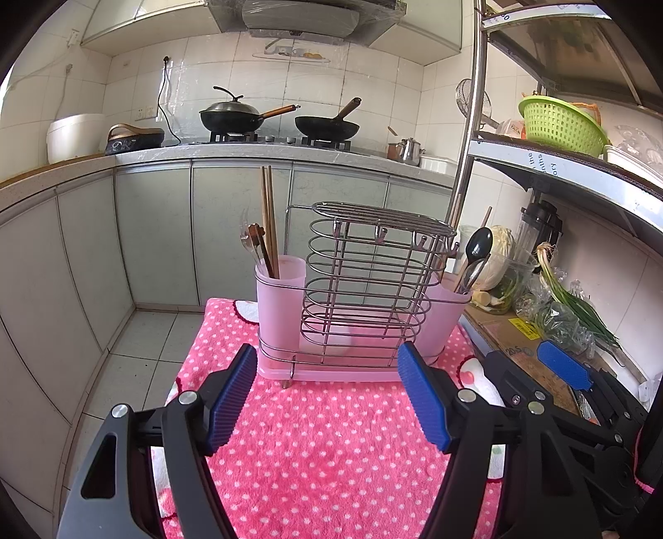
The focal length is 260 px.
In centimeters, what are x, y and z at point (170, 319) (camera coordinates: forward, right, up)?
(106.2, -76.8, -19.4)

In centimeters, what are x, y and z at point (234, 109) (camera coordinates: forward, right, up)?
(90.3, -42.4, 75.9)

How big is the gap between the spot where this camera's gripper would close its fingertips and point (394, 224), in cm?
14.8

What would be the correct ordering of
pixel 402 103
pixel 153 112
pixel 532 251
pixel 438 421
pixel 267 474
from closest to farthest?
1. pixel 438 421
2. pixel 267 474
3. pixel 532 251
4. pixel 153 112
5. pixel 402 103

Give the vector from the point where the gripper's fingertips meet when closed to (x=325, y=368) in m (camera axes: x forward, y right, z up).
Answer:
(0.196, -0.005, -0.084)

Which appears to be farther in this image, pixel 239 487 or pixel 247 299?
pixel 247 299

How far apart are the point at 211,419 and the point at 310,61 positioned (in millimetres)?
1662

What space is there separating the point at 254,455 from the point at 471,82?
88.6cm

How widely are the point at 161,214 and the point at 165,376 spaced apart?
2.103 feet

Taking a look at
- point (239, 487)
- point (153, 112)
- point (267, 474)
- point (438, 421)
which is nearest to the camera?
point (438, 421)

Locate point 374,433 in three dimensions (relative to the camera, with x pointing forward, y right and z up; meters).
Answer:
(0.280, 0.058, -0.196)

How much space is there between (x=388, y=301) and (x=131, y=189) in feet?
4.346

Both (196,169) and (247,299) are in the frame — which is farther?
(247,299)

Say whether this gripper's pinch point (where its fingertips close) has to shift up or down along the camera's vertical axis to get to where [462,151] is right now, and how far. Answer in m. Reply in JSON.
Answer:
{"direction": "up", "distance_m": 0.356}

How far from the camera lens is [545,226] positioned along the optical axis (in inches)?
19.31

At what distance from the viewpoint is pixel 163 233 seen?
899 millimetres

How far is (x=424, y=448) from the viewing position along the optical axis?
261 mm

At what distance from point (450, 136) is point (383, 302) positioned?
959 millimetres

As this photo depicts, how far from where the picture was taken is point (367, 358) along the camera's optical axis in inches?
13.75

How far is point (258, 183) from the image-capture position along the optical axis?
35.27 inches

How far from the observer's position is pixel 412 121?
1.360 meters

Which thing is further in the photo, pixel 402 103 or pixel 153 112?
pixel 402 103

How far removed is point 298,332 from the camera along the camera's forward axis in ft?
1.047

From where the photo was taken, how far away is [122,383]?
677mm

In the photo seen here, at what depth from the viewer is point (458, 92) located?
47.1cm

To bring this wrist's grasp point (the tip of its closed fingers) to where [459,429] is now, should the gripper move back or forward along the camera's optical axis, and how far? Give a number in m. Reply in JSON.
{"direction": "back", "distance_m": 0.069}

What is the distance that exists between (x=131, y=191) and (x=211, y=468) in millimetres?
1059
